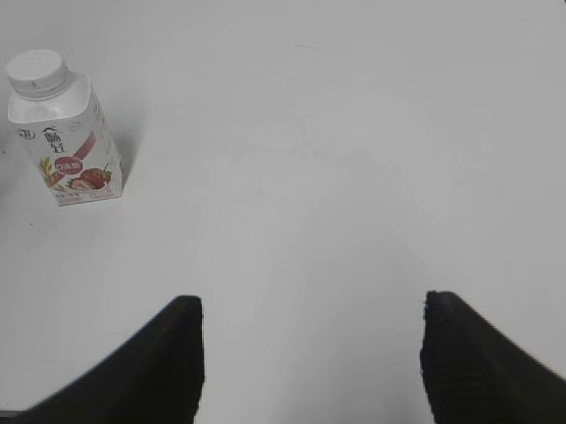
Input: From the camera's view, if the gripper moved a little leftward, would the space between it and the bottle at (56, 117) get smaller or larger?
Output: smaller
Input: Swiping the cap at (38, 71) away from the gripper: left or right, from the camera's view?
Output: left
